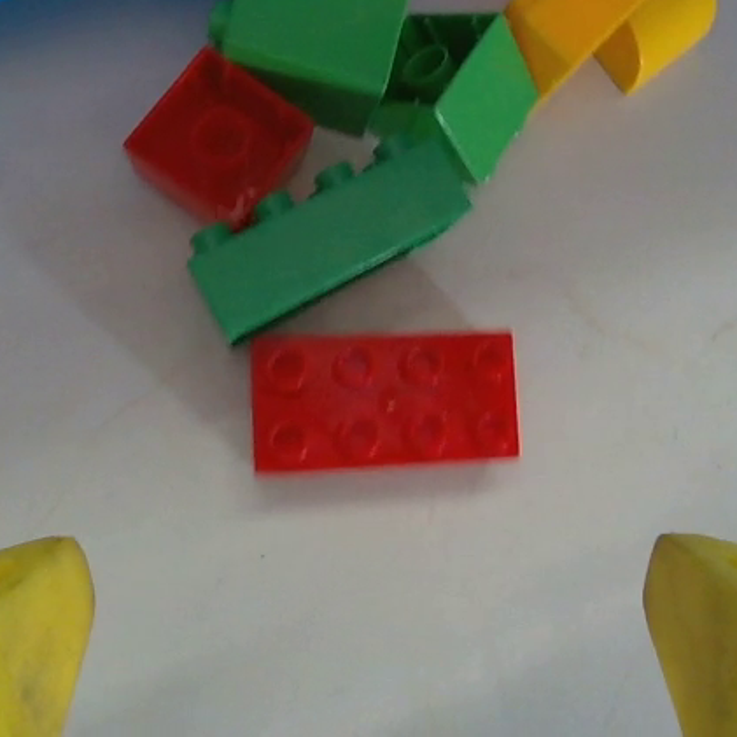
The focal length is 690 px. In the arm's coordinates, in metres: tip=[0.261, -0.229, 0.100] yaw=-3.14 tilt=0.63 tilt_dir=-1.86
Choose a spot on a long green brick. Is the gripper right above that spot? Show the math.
Long green brick: at (329, 238)
Where the gripper would land: (301, 504)
Offset right in the image ≈ 0.002 m
Offset up in the image ≈ 0.059 m
Image right, in the arm's axes = (cos(yaw), sin(yaw)) = (cos(-3.14), sin(-3.14)) = (-1.000, -0.002)
Image up, in the arm's axes = (-sin(yaw), cos(yaw)) = (0.002, -1.000)
Move = offset right · image right + offset up · image up = 0.002 · (-1.000, -0.002) + 0.059 · (0.002, -1.000) = (-0.002, -0.059) m
Target = tip + move = (0.261, -0.229) + (-0.002, -0.059) = (0.259, -0.288) m
Length of the move = √((-0.002)² + (-0.059)²) = 0.059 m
Lined up (within 0.02 m)? 0.059 ≥ 0.02, so no
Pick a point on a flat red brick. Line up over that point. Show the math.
Flat red brick: at (386, 401)
Where the gripper would land: (301, 504)
Offset right in the image ≈ 0.017 m
Offset up in the image ≈ 0.025 m
Image right, in the arm's axes = (cos(yaw), sin(yaw)) = (cos(-3.14), sin(-3.14)) = (-1.000, -0.002)
Image up, in the arm's axes = (-sin(yaw), cos(yaw)) = (0.002, -1.000)
Move = offset right · image right + offset up · image up = 0.017 · (-1.000, -0.002) + 0.025 · (0.002, -1.000) = (-0.017, -0.025) m
Target = tip + move = (0.261, -0.229) + (-0.017, -0.025) = (0.244, -0.254) m
Length of the move = √((-0.017)² + (-0.025)²) = 0.030 m
Lined up already (within 0.02 m)? 0.030 ≥ 0.02, so no
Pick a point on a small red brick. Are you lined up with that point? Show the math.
Small red brick: at (217, 133)
Where the gripper would land: (301, 504)
Offset right in the image ≈ -0.023 m
Offset up in the image ≈ 0.085 m
Image right, in the arm's axes = (cos(yaw), sin(yaw)) = (cos(-3.14), sin(-3.14)) = (-1.000, -0.002)
Image up, in the arm's axes = (-sin(yaw), cos(yaw)) = (0.002, -1.000)
Move = offset right · image right + offset up · image up = -0.023 · (-1.000, -0.002) + 0.085 · (0.002, -1.000) = (0.023, -0.085) m
Target = tip + move = (0.261, -0.229) + (0.023, -0.085) = (0.284, -0.314) m
Length of the move = √(0.023² + (-0.085)²) = 0.088 m
Lined up (within 0.02 m)? 0.088 ≥ 0.02, so no
